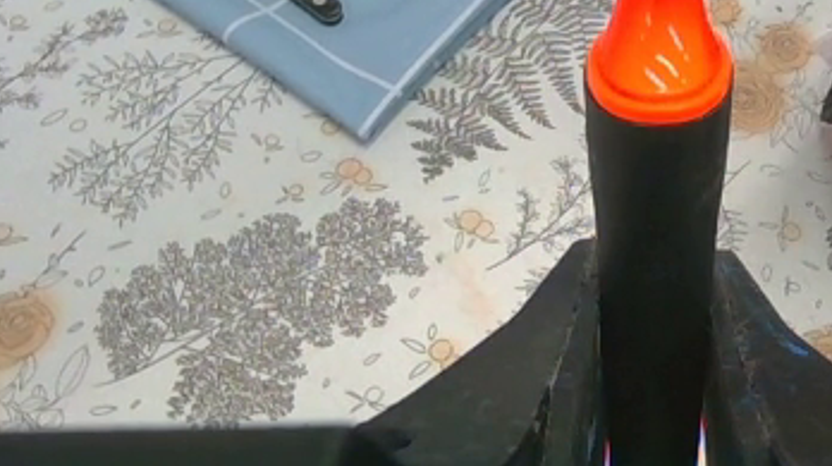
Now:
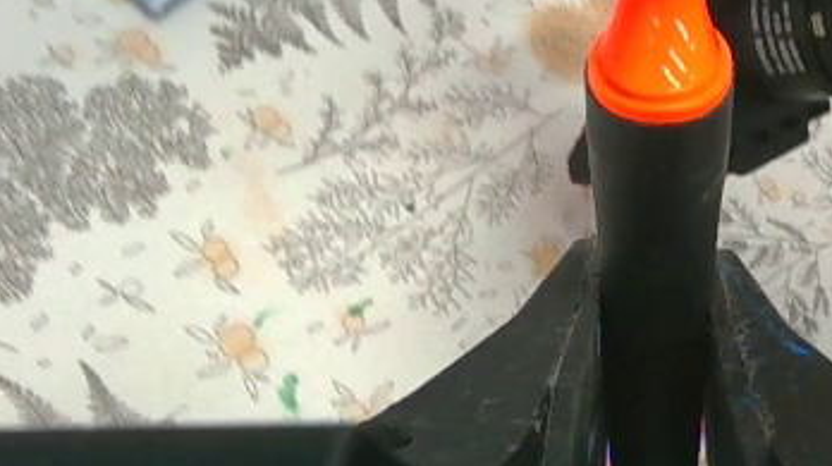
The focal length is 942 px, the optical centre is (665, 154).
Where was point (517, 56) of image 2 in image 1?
hidden
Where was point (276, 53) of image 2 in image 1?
[471, 157]
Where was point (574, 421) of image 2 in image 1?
on the gripper
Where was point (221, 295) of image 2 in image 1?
hidden
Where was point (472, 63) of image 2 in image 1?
hidden
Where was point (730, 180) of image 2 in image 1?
out of view
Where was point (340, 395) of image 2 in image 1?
out of view
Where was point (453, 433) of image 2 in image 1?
on the gripper
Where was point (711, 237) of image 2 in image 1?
on the gripper
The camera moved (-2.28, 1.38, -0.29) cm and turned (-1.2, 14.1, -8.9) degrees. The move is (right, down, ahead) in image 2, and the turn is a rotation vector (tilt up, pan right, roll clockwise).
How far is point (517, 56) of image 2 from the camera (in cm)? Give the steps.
Match in image 1: hidden, so can't triangulate
Estimated depth ≈ 46.1 cm
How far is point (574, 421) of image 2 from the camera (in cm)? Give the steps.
Match in image 1: it moves with the camera, so can't triangulate
Estimated depth ≈ 8.3 cm
